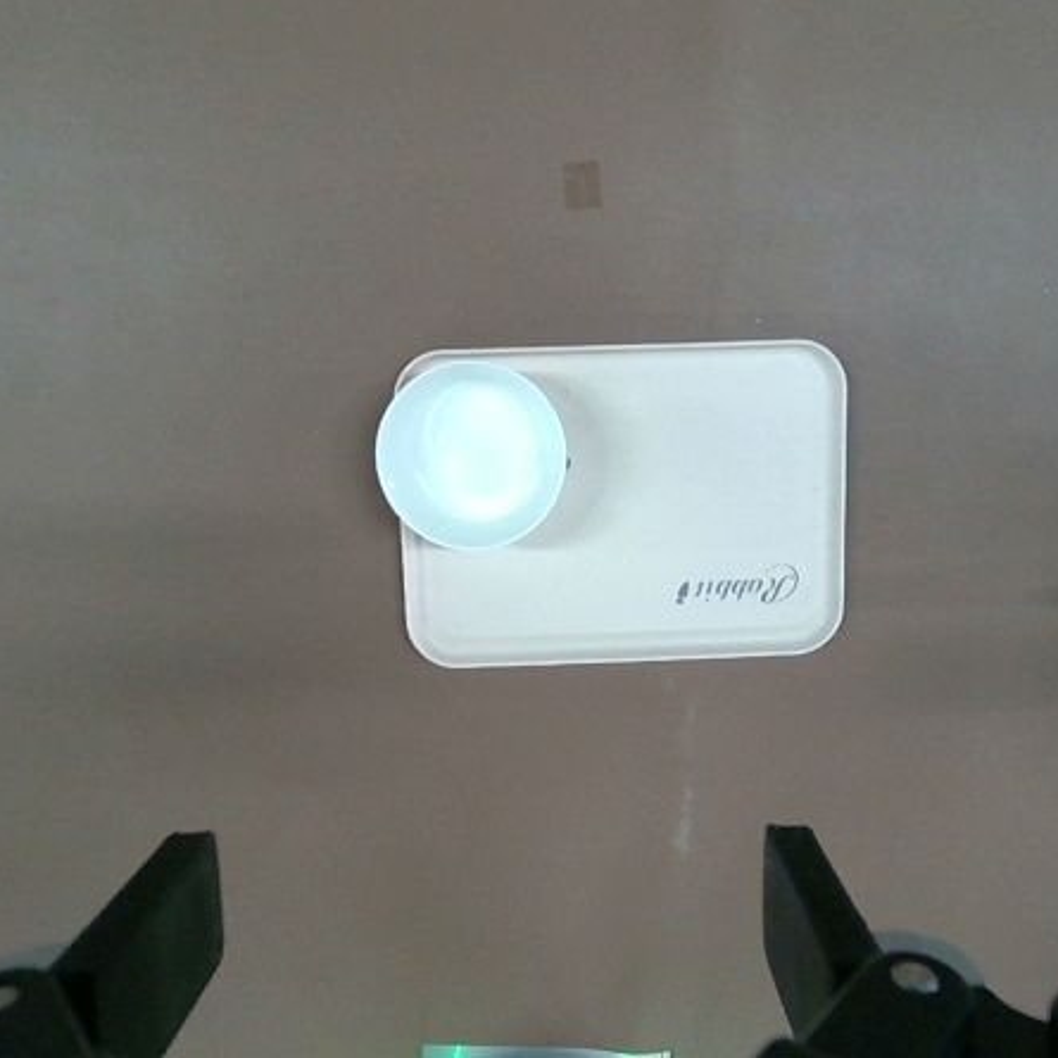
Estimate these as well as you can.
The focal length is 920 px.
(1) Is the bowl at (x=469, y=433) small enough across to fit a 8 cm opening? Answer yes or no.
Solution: No.
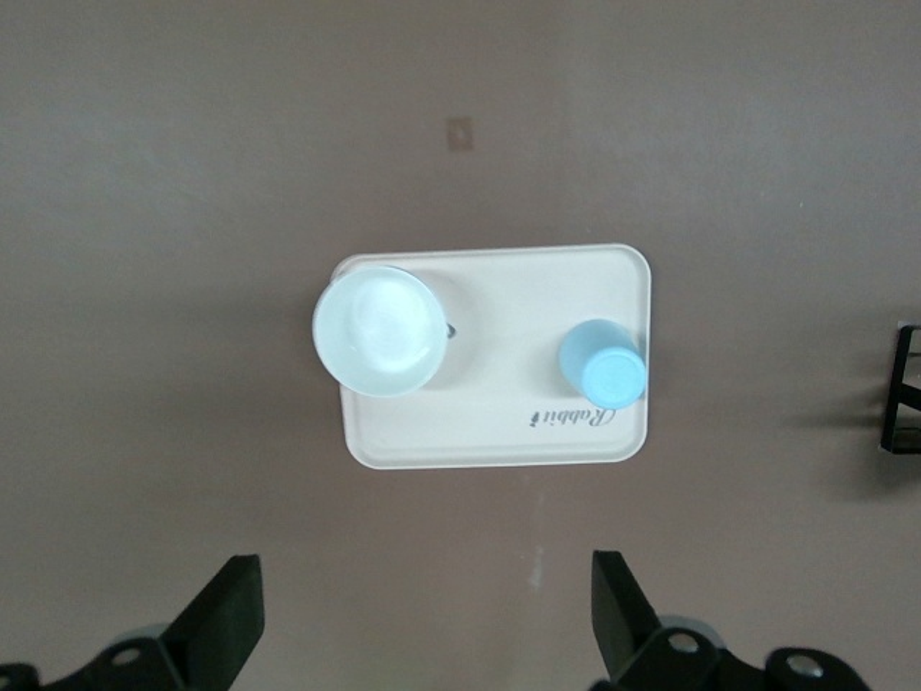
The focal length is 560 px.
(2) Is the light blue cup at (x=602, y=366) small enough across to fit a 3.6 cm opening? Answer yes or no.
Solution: No.
